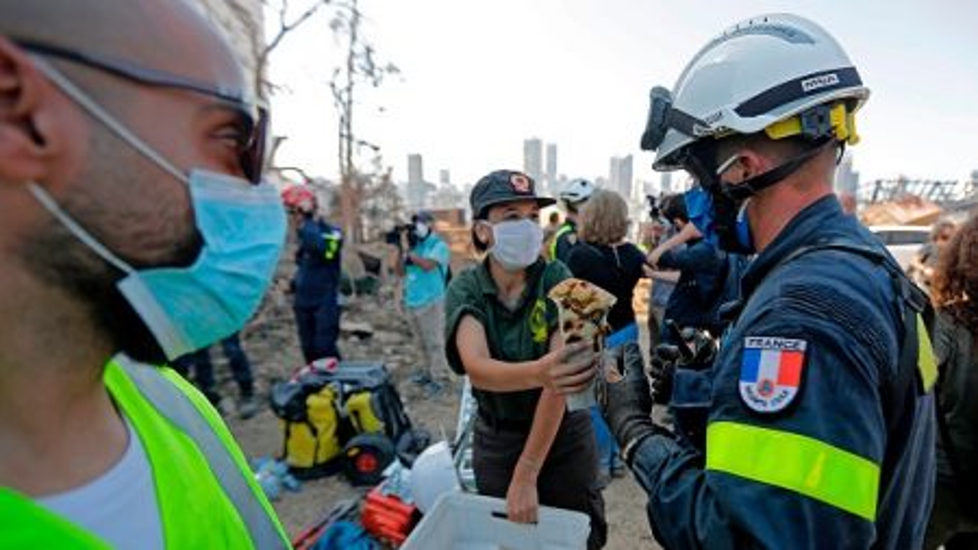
Estimate depth: the blue surgical face mask near (218,261). Tell me briefly.
=> Depth: 336 mm.
Estimate the physical length of the blue surgical face mask near (218,261) from the picture. Tell me briefly.
=> close to 167 mm
